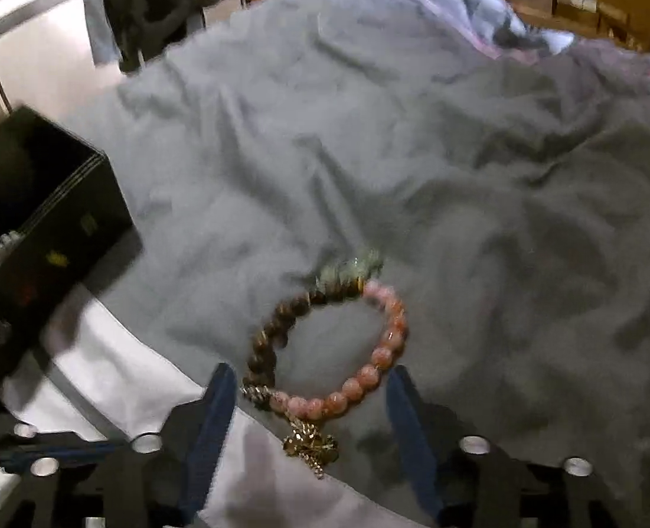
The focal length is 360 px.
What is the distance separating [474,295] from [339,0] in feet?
1.28

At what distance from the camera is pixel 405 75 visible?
265 mm

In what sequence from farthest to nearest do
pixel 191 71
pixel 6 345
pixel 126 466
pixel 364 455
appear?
1. pixel 191 71
2. pixel 6 345
3. pixel 364 455
4. pixel 126 466

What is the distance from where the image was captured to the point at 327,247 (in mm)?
177

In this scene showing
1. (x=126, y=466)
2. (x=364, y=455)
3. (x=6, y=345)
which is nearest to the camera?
(x=126, y=466)

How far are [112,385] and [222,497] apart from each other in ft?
0.23

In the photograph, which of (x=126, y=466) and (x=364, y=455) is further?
(x=364, y=455)

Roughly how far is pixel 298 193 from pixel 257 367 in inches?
3.73

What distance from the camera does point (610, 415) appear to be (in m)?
0.10

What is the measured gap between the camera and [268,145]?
8.38 inches

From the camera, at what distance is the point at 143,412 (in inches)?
5.16

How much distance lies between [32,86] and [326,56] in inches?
74.67

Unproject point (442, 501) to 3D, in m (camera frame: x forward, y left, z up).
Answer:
(0.062, -0.025, -0.049)

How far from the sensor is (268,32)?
0.32 metres

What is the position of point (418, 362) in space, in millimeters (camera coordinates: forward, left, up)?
(132, -36, -37)

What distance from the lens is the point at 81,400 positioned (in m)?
0.13

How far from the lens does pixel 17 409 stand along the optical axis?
4.98 inches

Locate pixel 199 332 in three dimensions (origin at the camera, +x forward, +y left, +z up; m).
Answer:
(0.156, 0.057, -0.030)

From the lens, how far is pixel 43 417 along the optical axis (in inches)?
4.90

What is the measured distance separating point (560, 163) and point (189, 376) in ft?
0.85

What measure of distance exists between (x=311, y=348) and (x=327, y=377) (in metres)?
0.01

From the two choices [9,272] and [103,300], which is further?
[103,300]
